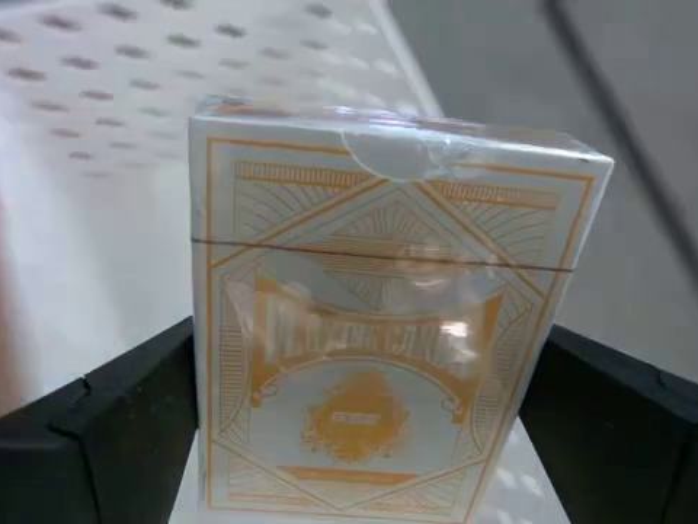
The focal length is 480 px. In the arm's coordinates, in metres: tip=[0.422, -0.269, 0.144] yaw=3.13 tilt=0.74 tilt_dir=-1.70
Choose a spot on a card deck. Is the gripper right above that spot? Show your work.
Card deck: pixel (388, 304)
Going straight down, the gripper lands at: (366, 340)
Offset right in the picture ≈ 0.000 m
Offset up in the picture ≈ 0.002 m
Picture right, in the arm's axes = (cos(yaw), sin(yaw)) = (cos(3.13), sin(3.13)) = (-1.000, 0.012)
Picture up, in the arm's axes = (-sin(yaw), cos(yaw)) = (-0.012, -1.000)
Move = offset right × picture right + offset up × picture up = 0.000 × (-1.000, 0.012) + 0.002 × (-0.012, -1.000) = (0.000, -0.002) m
Goal = tip + move = (0.422, -0.269) + (0.000, -0.002) = (0.422, -0.271) m
Length of the move = √(0.000² + (-0.002)²) = 0.002 m
Lined up (within 0.02 m)? 0.002 < 0.02, so yes
